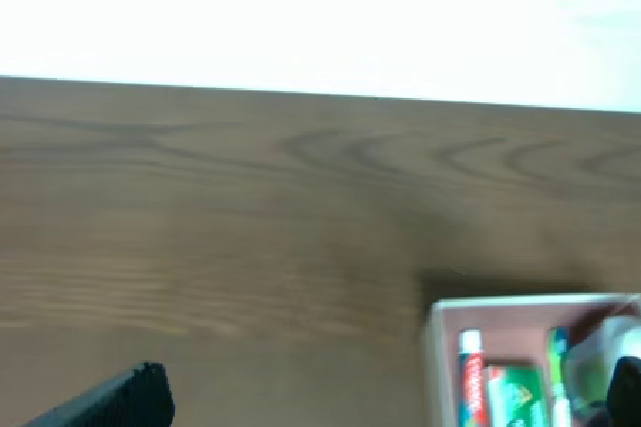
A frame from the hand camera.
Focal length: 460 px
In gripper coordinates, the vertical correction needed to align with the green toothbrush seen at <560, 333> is 24.4 centimeters down.
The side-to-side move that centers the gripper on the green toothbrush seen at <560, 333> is 19.0 centimeters right.
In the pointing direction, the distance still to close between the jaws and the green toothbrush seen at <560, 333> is 30.7 centimeters.
